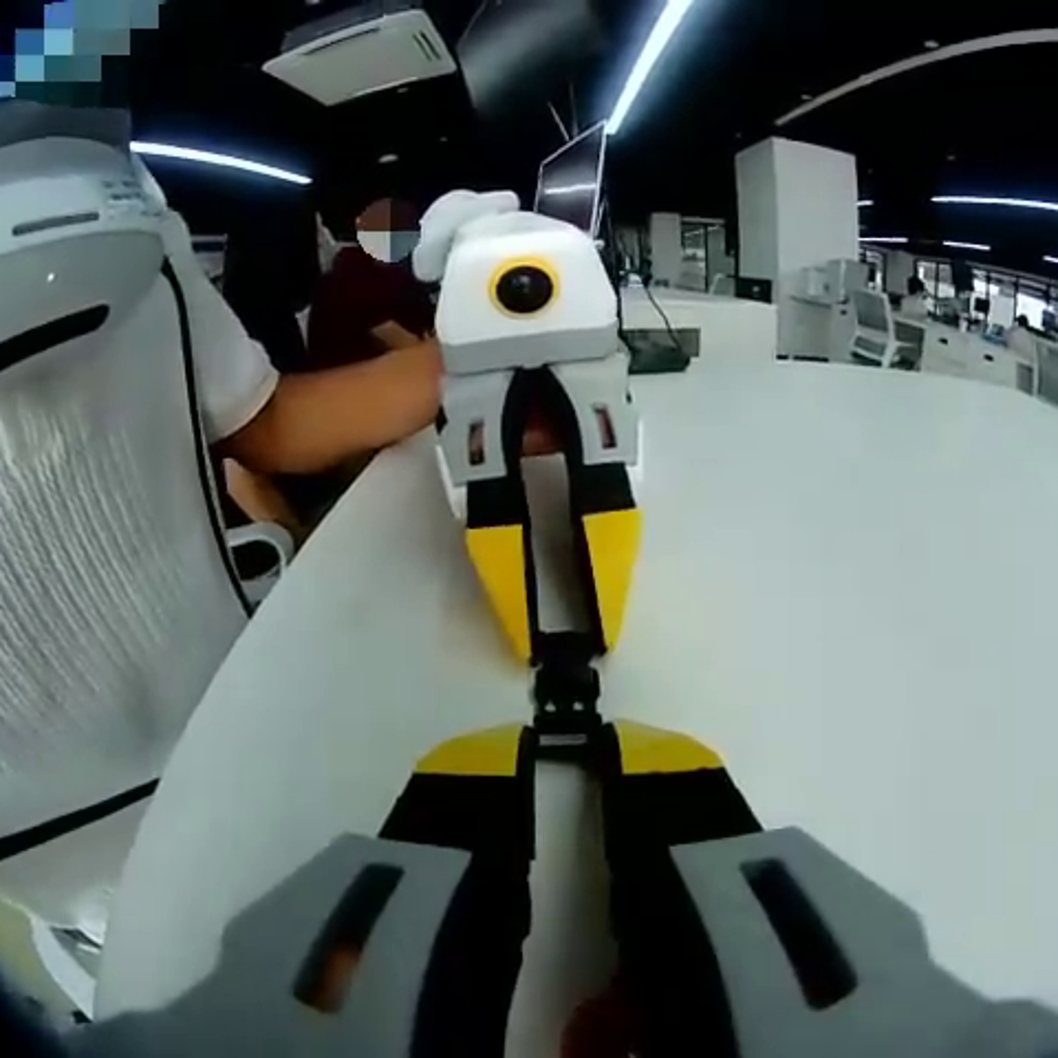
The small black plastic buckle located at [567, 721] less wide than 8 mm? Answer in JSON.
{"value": false}
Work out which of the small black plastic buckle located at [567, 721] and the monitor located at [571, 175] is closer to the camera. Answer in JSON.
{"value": "small black plastic buckle"}
